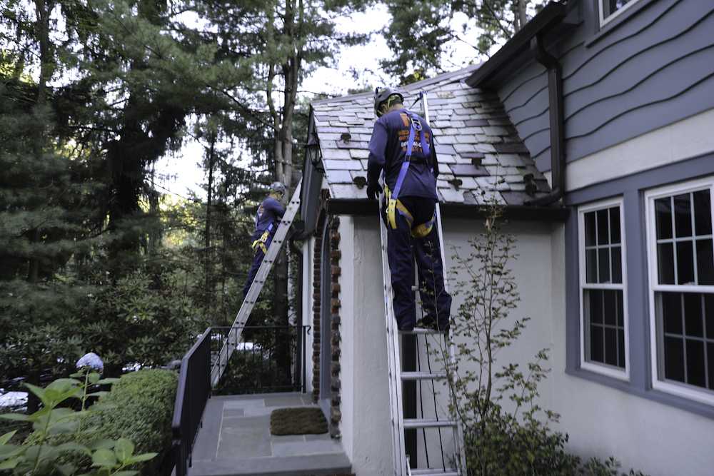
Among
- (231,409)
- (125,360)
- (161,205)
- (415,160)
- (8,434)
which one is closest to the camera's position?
(8,434)

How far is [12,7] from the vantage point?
11008 millimetres

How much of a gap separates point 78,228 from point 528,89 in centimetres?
921

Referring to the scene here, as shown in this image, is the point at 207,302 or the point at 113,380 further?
the point at 207,302

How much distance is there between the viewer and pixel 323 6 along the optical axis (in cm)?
1113

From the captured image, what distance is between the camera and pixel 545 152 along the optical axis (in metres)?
5.39

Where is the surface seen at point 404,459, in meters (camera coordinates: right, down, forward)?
(0.32, 1.51, 3.44)

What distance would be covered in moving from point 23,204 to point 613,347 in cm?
1028

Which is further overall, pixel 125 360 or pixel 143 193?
pixel 143 193

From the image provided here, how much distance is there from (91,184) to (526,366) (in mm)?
9499

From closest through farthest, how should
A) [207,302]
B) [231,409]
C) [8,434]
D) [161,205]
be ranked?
[8,434] < [231,409] < [207,302] < [161,205]

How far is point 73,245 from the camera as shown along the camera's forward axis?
10031 millimetres

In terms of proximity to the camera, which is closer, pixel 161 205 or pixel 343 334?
pixel 343 334

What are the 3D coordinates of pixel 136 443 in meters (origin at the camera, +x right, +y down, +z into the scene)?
(-1.82, 1.70, 4.18)

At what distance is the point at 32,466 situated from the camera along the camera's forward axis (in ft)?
6.78

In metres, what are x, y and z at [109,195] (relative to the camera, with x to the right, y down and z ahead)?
(-5.90, -1.02, 12.05)

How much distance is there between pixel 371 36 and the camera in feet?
40.7

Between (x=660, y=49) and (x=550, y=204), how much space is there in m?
1.64

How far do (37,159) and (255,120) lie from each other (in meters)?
4.61

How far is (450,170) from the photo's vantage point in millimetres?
5281

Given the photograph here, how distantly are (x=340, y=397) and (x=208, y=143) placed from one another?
424 inches

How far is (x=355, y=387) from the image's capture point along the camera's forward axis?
4.58 m

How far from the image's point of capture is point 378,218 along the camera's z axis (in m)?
4.76
